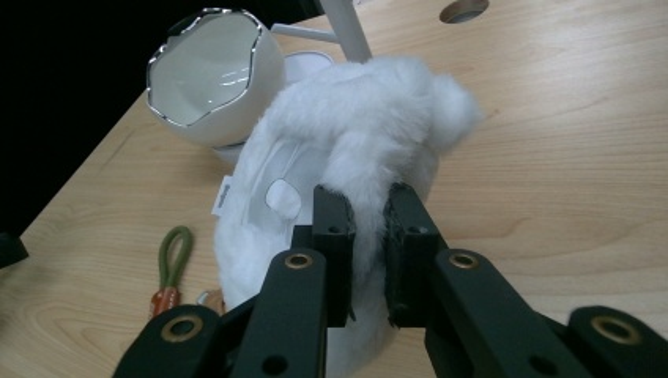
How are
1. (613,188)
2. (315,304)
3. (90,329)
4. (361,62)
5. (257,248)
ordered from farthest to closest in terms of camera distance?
(90,329), (361,62), (613,188), (257,248), (315,304)

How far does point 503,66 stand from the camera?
283 mm

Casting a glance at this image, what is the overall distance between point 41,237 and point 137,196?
16.0 centimetres

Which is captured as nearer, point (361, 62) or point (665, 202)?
point (665, 202)

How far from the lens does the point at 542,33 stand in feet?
0.945

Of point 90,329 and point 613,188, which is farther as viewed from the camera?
point 90,329

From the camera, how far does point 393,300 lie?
0.082 m

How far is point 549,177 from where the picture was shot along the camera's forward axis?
210 millimetres

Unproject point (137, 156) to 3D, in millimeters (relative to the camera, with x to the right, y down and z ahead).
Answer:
(-264, -45, 463)

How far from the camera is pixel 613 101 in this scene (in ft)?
0.735

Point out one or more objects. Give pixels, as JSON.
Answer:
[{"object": "small label", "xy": [224, 194]}]

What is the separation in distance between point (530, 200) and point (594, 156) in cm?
4.8

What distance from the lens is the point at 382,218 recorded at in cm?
9.1

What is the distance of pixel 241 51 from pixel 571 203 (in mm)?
305

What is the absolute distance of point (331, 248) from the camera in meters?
0.078

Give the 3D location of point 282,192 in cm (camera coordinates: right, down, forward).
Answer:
(-1.8, 0.1, 12.2)

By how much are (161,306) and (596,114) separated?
0.337 metres

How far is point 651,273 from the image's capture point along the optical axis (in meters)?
0.162
